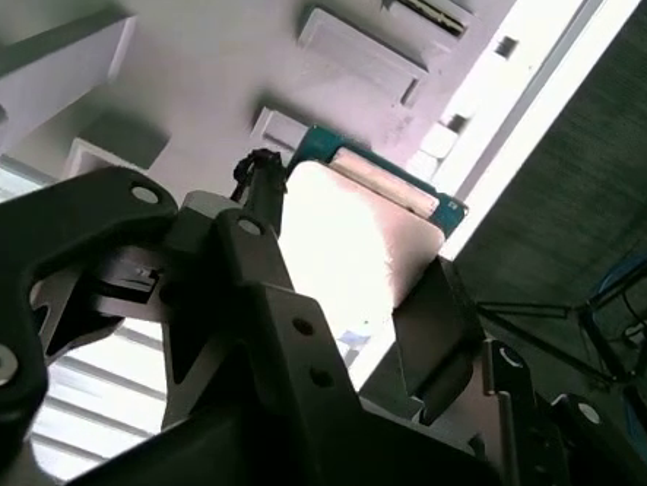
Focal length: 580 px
The spot at (168, 251) lies at roughly 104 mm from the camera.
Measured in 3D, the distance from the spot at (552, 51) to the spot at (457, 438) is 219 mm.
The distance from the spot at (189, 402) to the spot at (168, 251) is 27 mm.
The spot at (352, 257) lies at roughly 150 mm from the camera.
